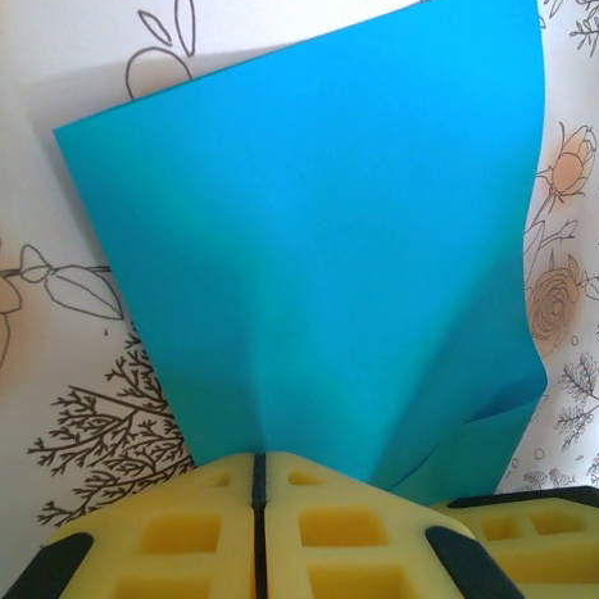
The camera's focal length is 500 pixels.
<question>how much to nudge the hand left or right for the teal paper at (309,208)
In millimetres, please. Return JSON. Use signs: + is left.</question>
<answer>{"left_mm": -8}</answer>
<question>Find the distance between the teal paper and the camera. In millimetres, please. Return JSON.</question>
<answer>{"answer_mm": 83}</answer>
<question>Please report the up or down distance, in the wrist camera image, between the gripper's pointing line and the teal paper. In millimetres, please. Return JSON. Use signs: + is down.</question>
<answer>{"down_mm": -48}</answer>
